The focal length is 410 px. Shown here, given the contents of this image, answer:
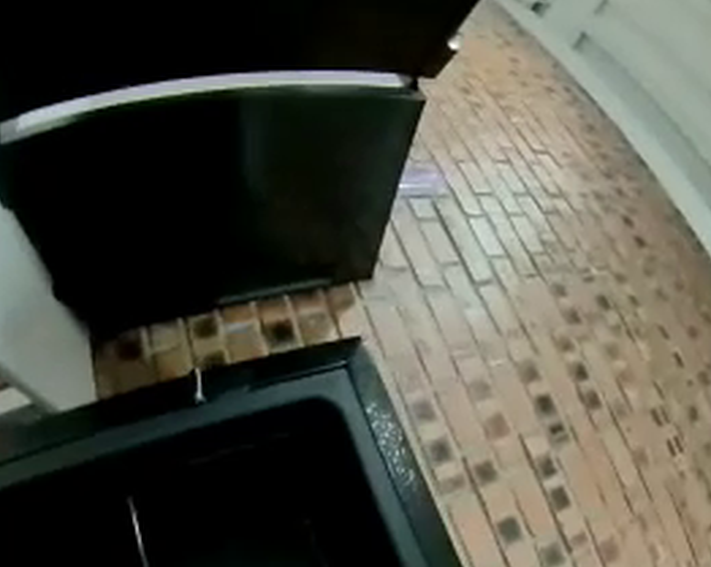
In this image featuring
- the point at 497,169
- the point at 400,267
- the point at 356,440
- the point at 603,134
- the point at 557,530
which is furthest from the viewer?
the point at 603,134

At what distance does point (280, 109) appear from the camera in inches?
18.35

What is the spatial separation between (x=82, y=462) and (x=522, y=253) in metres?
0.910

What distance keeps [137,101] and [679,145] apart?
2.182 metres

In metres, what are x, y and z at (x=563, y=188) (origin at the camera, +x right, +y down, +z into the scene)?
(0.577, -0.303, 1.129)

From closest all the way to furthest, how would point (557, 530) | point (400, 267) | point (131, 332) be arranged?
point (557, 530), point (131, 332), point (400, 267)

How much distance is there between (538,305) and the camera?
32.73 inches

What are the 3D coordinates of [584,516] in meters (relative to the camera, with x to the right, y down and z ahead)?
(0.396, 0.390, 0.555)

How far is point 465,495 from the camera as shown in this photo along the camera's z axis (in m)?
0.562

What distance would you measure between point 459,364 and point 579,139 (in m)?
1.095

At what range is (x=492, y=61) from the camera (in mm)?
1576

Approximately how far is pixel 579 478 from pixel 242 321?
658mm

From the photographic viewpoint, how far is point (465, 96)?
52.41 inches

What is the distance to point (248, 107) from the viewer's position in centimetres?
45.2

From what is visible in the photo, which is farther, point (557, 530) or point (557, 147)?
point (557, 147)

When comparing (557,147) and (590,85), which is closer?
(557,147)

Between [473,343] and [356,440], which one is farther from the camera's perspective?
[473,343]

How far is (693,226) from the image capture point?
1237 mm

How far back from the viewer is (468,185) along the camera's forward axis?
1.032m

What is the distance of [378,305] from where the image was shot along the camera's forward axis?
0.762m

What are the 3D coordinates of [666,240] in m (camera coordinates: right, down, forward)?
(0.964, -0.204, 1.122)

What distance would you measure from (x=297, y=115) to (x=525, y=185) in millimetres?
801

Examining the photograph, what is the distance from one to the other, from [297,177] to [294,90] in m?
0.117
